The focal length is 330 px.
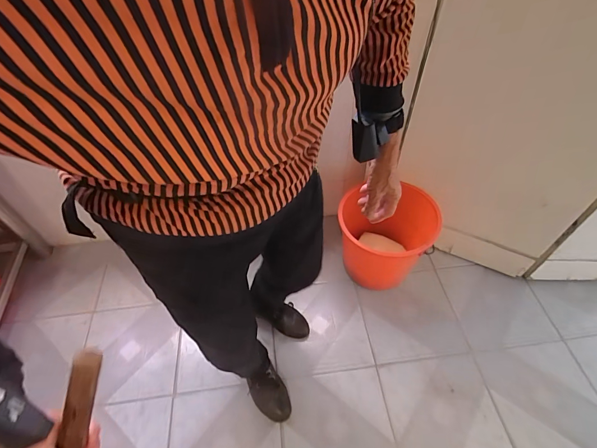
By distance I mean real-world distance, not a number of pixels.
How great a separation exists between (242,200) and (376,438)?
890 mm

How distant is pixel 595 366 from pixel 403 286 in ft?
1.981

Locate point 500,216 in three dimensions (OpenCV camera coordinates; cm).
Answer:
(66.7, -2.5, 109.4)

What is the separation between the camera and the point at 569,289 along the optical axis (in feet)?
3.579

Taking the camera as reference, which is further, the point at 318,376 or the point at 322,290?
the point at 322,290

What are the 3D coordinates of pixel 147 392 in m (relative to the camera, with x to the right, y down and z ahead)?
(-0.462, 0.517, 1.018)

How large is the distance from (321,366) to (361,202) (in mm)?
631

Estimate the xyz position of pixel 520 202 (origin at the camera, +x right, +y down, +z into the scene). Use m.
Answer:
(0.696, -0.066, 1.038)

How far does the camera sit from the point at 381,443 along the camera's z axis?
3.000ft

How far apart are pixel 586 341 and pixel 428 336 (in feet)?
1.743

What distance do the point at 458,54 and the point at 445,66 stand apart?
5.6 centimetres

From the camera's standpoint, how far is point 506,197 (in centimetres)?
108.1

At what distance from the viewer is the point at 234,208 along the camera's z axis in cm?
34.3

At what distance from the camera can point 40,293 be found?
4.074ft

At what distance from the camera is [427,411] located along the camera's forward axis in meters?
0.952

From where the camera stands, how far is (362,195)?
0.634m

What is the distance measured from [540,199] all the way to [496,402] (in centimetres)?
62.0

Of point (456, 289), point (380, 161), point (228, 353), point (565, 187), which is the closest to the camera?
point (380, 161)

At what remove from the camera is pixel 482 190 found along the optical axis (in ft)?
3.783

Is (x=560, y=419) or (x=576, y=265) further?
(x=576, y=265)

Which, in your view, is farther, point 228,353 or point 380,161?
point 228,353

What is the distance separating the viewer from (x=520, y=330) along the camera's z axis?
3.702 feet

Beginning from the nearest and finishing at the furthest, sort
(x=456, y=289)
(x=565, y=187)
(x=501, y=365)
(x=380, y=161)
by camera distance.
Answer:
(x=380, y=161)
(x=565, y=187)
(x=501, y=365)
(x=456, y=289)
